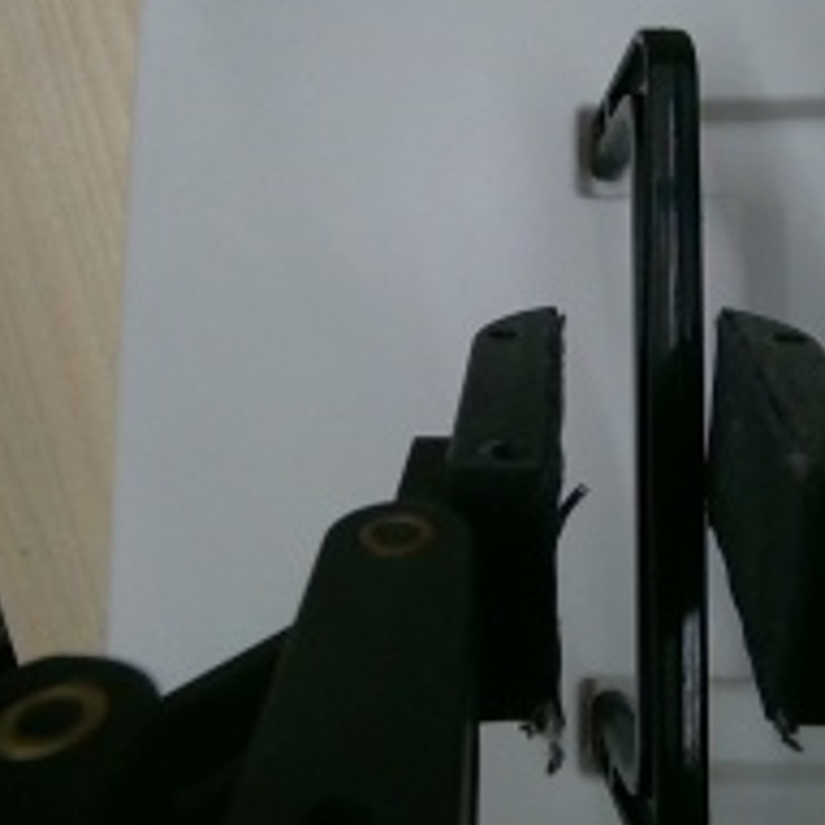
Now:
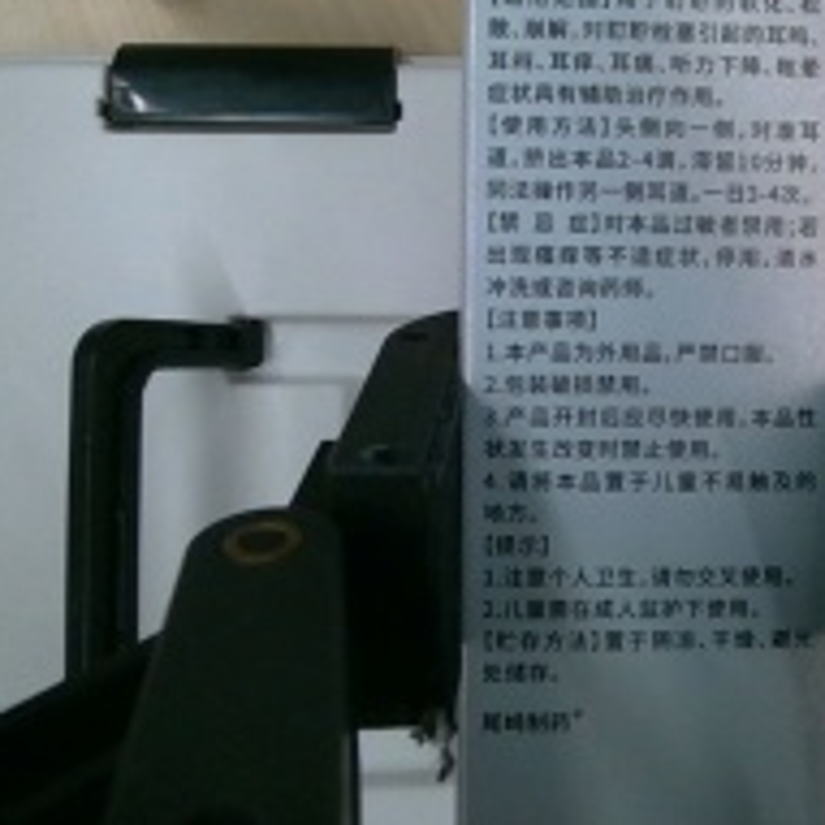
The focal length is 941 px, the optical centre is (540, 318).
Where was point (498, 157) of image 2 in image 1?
moved
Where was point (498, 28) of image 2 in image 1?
moved
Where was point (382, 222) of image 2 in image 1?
out of view
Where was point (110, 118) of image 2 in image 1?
out of view
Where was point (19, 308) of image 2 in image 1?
[309, 109]
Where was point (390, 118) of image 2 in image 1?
out of view
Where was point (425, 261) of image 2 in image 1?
out of view
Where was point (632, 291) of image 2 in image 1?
out of view
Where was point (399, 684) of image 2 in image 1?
on the gripper
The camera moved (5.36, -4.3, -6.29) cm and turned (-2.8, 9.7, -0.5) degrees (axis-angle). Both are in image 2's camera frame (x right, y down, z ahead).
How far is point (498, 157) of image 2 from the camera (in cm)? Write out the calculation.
Same point in image 1: it moved, so can't triangulate
Estimated depth ≈ 8.7 cm
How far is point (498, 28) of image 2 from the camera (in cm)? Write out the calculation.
Same point in image 1: it moved, so can't triangulate
Estimated depth ≈ 8.7 cm
